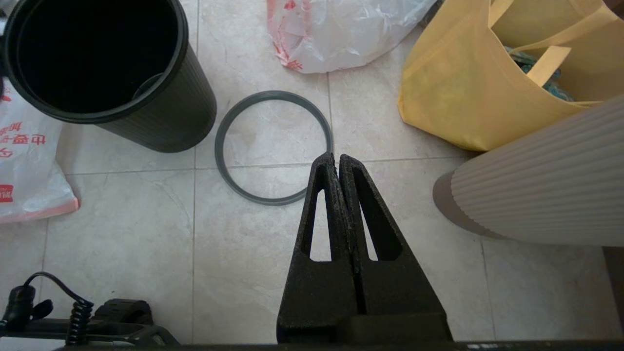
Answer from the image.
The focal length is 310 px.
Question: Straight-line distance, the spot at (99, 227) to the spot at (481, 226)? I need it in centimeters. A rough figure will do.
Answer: Approximately 77 centimeters

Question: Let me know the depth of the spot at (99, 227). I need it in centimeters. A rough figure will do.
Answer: Approximately 66 centimeters

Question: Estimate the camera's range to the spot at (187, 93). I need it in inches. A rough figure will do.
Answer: Approximately 21 inches

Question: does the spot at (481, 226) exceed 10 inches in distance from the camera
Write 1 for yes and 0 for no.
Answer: 1

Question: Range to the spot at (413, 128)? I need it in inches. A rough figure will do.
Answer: Approximately 28 inches

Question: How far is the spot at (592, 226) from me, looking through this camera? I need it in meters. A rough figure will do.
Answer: Approximately 0.36 meters

